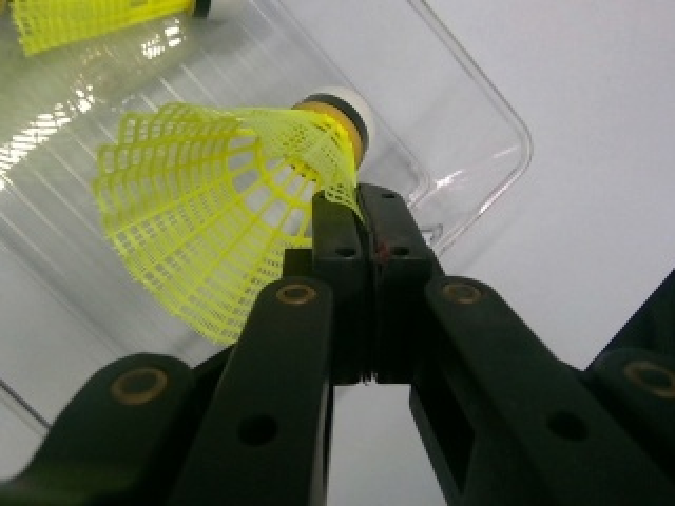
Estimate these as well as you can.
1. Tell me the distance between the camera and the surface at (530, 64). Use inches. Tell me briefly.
8.9 inches.
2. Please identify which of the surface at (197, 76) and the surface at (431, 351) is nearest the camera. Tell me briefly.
the surface at (431, 351)
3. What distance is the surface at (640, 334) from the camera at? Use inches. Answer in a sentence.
It's roughly 10.0 inches from the lens.
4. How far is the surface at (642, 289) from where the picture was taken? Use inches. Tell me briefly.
Estimated at 9.6 inches.
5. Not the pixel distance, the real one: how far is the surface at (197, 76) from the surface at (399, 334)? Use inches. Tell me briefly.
6.1 inches
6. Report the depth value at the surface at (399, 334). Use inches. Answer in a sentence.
I'd say 3.4 inches.
